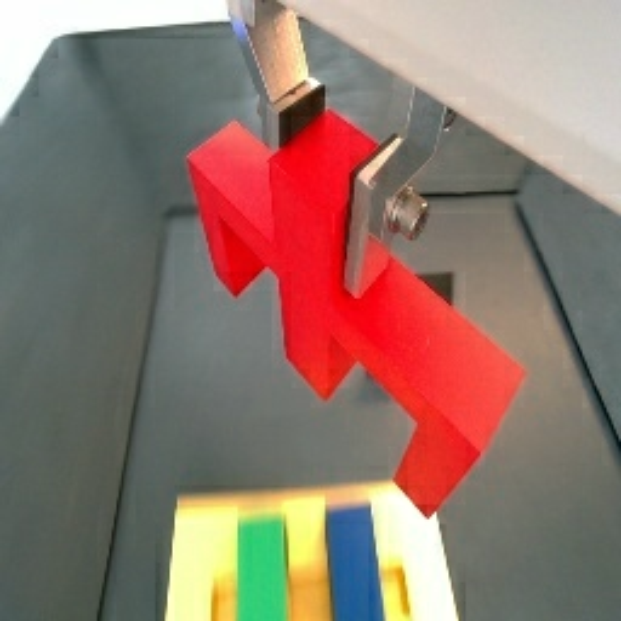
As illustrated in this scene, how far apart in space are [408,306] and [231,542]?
25.3 centimetres

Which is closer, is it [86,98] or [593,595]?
[593,595]

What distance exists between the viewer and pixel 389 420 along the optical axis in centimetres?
42.8

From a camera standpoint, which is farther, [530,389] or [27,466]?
[530,389]

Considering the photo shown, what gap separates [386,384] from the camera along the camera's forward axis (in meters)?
0.144

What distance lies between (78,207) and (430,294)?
0.456 m

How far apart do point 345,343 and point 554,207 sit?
524mm

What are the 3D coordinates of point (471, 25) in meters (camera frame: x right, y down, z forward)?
(0.027, -0.035, 0.061)

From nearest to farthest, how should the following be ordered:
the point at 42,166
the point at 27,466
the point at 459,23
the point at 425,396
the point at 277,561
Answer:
the point at 459,23 < the point at 425,396 < the point at 277,561 < the point at 27,466 < the point at 42,166

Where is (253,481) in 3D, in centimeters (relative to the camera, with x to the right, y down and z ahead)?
(-5.2, 13.3, 39.9)

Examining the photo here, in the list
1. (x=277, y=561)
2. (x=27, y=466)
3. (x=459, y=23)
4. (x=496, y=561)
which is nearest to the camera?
(x=459, y=23)

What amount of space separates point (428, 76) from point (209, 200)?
13.9 cm

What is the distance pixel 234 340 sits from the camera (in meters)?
0.479

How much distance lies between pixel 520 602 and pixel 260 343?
33.2cm

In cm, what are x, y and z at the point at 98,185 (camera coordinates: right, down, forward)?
(-26.7, -12.5, 49.2)

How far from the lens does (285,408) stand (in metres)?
0.436

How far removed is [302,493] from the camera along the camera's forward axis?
39.3cm

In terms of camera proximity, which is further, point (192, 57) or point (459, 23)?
point (192, 57)

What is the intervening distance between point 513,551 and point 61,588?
413 mm

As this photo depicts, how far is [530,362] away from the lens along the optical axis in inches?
18.03

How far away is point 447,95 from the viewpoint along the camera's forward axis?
2.74 inches

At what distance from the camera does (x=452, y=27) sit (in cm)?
6.3

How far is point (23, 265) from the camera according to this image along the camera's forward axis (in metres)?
0.384
